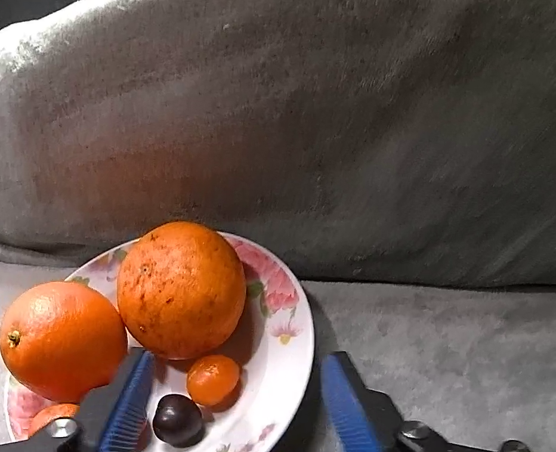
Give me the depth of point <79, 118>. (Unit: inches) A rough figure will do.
7 in
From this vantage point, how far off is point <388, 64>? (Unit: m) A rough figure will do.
0.15 m
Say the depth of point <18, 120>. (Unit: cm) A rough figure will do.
18 cm
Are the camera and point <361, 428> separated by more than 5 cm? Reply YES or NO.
YES
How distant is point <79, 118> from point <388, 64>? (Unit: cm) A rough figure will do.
17 cm
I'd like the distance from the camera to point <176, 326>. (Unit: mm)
161 mm
